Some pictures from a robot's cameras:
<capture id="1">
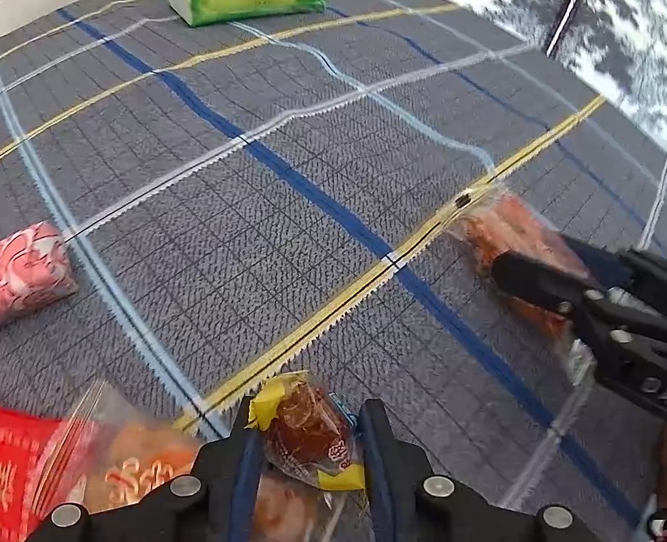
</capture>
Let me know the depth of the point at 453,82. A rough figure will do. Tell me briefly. Roughly 12 in from the viewpoint.
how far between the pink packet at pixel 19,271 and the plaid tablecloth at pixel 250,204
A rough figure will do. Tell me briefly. It's about 5 in.
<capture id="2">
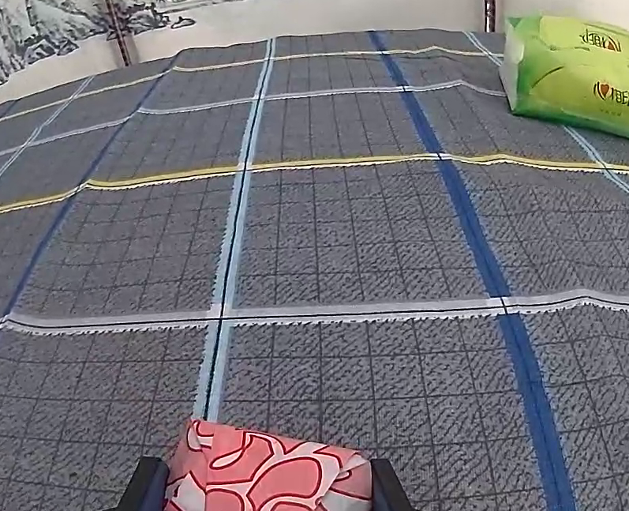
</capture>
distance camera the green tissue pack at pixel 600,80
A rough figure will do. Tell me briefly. It's 10 in away.
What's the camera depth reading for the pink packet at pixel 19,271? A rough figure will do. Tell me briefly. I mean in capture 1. Somewhere near 5 in.
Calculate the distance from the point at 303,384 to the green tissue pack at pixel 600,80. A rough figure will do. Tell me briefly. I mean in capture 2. Close to 11 in.
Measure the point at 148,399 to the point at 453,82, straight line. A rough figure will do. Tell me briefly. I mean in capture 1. roughly 13 in
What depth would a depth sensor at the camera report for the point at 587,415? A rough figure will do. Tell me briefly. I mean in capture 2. I'd say 5 in.
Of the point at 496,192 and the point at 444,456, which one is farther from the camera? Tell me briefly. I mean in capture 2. The farther one is the point at 496,192.
